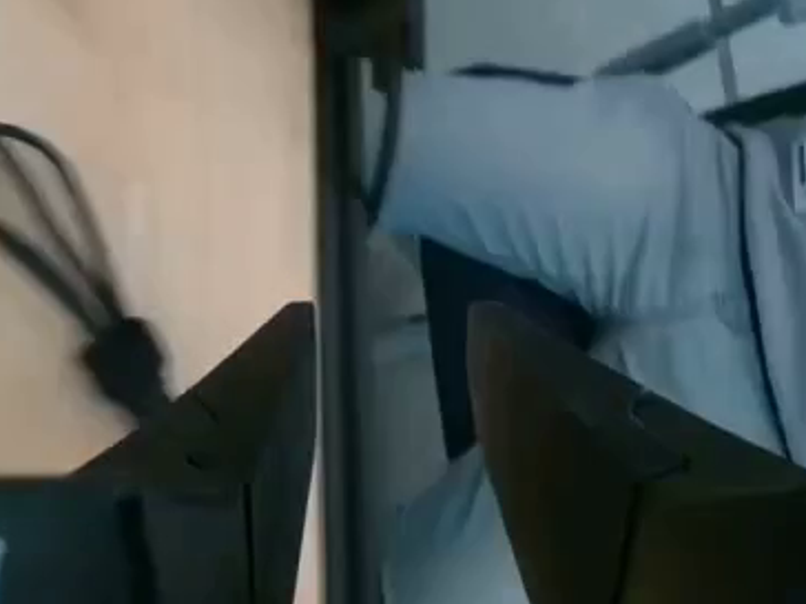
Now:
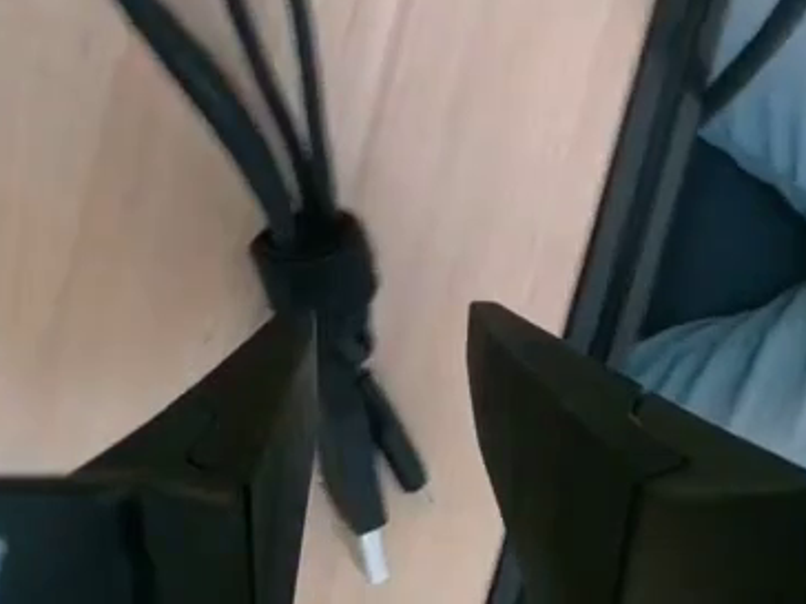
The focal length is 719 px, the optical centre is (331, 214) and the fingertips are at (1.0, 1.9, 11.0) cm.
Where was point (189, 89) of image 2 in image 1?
[19, 256]
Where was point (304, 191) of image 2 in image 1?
[108, 308]
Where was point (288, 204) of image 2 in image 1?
[102, 320]
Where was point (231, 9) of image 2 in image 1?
[35, 208]
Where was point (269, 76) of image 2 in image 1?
[68, 243]
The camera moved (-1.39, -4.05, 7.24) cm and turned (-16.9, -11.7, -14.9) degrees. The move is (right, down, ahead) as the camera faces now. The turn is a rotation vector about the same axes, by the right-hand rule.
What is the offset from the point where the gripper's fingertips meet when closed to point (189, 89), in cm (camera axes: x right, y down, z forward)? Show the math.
Same point in image 1: (19, 256)
Lens distortion: small
Corrected for the turn = (19, 256) rotated by (16.9, 11.7, 14.9) degrees = (199, -16)
Parallax in y = -16 - 89 = -105 px
Pixels from centre = -16 - 214 = -230 px
Depth = (focal length · move down - pixels from centre · move ahead) / parallax = (719 · (-4.05) - (-230) · 7.24) / (-105) = (-2911.95 - (-1665.2)) / (-105) = -1246.75 / (-105) = 11.9 cm
Right of the camera = (x - centre x) · depth / focal length = (189 - 331) · 11.9 / 719 = -2.4 cm
Down from the camera = (y - centre y) · depth / focal length = (89 - 214) · 11.9 / 719 = -2.1 cm
From the fingertips = (right, down, depth) - fingertips = (-2.4, -2.1, 11.9) - (1.0, 1.9, 11.0) = (-3.4, -4.0, 0.9) cm
Between the fingers? no
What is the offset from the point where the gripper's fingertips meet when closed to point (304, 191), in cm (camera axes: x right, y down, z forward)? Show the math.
Same point in image 1: (108, 308)
Lens distortion: small
Corrected for the turn = (108, 308) rotated by (16.9, 11.7, 14.9) degrees = (270, 56)
Parallax in y = 56 - 191 = -135 px
Pixels from centre = 56 - 214 = -158 px
Depth = (focal length · move down - pixels from centre · move ahead) / parallax = (719 · (-4.05) - (-158) · 7.24) / (-135) = (-2911.95 - (-1143.92)) / (-135) = -1768.03 / (-135) = 13.1 cm
Right of the camera = (x - centre x) · depth / focal length = (304 - 331) · 13.1 / 719 = -0.5 cm
Down from the camera = (y - centre y) · depth / focal length = (191 - 214) · 13.1 / 719 = -0.4 cm
From the fingertips = (right, down, depth) - fingertips = (-0.5, -0.4, 13.1) - (1.0, 1.9, 11.0) = (-1.5, -2.3, 2.1) cm
Between the fingers? no
